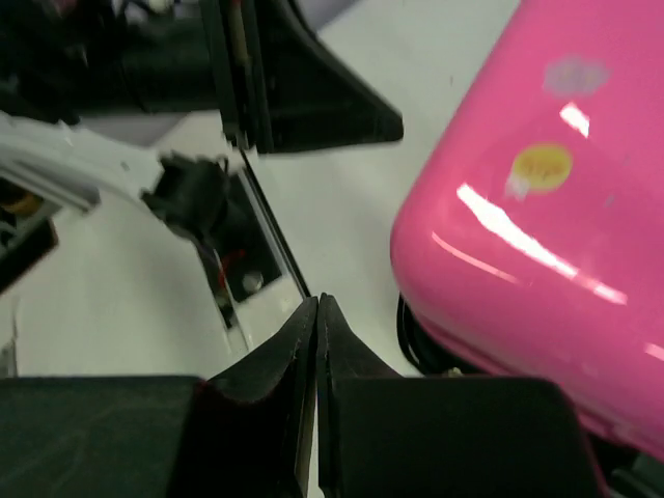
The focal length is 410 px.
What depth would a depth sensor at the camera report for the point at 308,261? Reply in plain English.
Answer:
The point at 308,261 sits about 50.5 cm away.
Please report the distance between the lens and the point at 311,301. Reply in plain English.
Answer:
The point at 311,301 sits about 13.8 cm away.
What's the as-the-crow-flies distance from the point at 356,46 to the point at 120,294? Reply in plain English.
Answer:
Somewhere around 51.8 cm.
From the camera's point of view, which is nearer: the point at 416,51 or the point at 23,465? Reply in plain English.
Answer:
The point at 23,465, I think.
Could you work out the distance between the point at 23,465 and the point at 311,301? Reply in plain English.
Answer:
roughly 10.9 cm
